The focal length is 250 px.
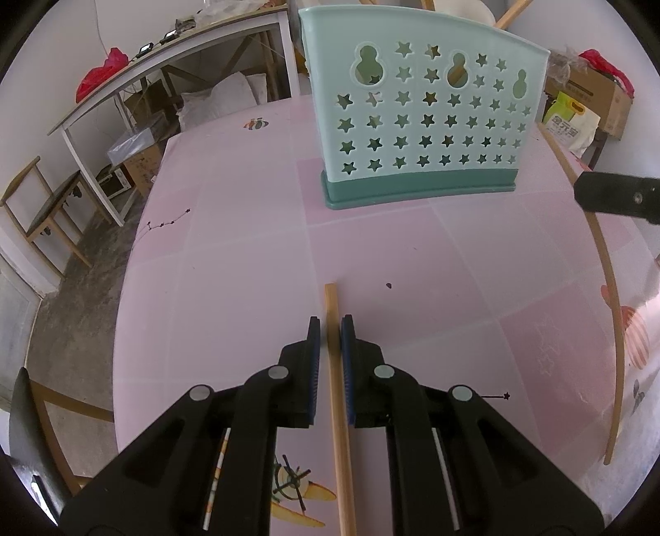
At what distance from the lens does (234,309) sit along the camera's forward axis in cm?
14.5

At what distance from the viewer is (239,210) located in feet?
0.667

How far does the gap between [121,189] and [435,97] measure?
1.958 metres

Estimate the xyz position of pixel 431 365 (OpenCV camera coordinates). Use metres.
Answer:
(0.051, 0.053, 0.114)

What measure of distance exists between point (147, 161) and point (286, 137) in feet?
3.710

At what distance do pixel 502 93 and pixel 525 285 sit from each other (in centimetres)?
13.7

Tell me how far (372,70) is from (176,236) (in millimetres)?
198

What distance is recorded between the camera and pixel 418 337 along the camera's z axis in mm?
125

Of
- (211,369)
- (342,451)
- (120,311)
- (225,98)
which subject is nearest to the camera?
(342,451)

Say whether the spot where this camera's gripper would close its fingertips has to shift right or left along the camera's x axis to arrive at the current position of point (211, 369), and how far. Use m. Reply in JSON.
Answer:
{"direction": "left", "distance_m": 0.067}

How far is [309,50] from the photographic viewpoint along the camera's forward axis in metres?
0.101

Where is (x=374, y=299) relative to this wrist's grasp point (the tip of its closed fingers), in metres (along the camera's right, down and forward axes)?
(0.025, -0.013, 0.011)

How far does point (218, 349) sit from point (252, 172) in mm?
179

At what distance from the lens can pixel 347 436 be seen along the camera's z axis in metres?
0.097

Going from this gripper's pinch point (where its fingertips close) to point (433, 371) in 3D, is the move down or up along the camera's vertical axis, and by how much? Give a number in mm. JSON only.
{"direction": "down", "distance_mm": 21}

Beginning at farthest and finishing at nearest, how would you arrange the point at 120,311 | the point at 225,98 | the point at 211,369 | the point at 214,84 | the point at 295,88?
the point at 214,84
the point at 225,98
the point at 295,88
the point at 120,311
the point at 211,369

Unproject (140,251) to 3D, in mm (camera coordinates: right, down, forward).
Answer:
(-180, -10, 189)

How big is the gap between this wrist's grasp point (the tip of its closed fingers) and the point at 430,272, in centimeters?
7.0

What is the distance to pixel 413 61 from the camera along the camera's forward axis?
0.107m

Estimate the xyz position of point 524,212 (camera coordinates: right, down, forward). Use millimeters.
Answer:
(173, -45, 174)

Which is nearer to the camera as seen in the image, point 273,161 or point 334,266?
point 334,266

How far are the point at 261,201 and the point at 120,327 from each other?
6.33 inches

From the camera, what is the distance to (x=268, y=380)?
0.073m

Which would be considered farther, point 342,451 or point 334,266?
point 334,266

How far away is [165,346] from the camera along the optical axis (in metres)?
0.132

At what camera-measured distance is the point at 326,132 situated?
0.471 feet

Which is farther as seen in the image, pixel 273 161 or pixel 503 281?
pixel 273 161
